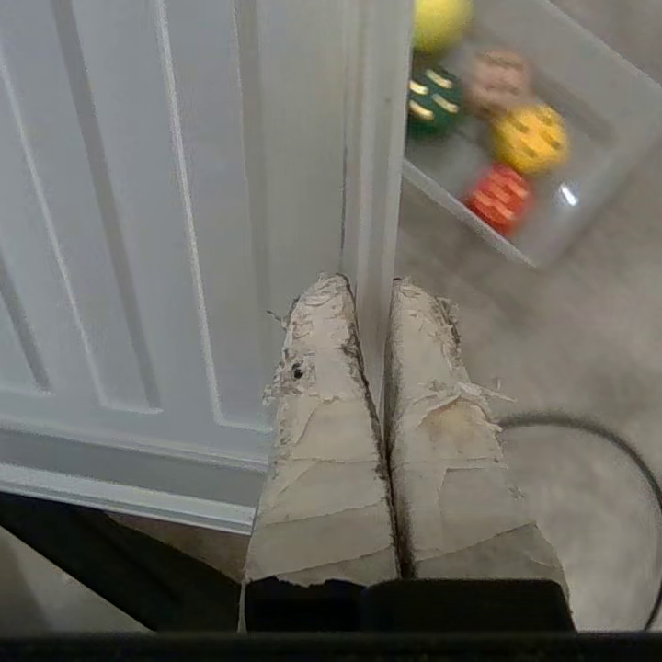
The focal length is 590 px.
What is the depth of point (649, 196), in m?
0.550
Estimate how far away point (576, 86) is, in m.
0.551
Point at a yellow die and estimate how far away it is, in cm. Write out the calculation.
Location: (530, 130)
Endpoints: (496, 148), (564, 131)
Size in the image = sqrt((564 - 496)^2 + (148 - 131)^2) = 70 px
Actual size ≈ 5.8 cm
Distance from the camera = focal length * actual size / size in the image = 590 * 5.8 / 70 = 48.9 cm
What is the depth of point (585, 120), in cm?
55.1
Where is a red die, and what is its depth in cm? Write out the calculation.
Location: (501, 196)
Endpoints: (485, 221), (521, 176)
Size in the image = sqrt((521 - 485)^2 + (221 - 176)^2) = 58 px
Actual size ≈ 4.9 cm
Distance from the camera = focal length * actual size / size in the image = 590 * 4.9 / 58 = 49.8 cm
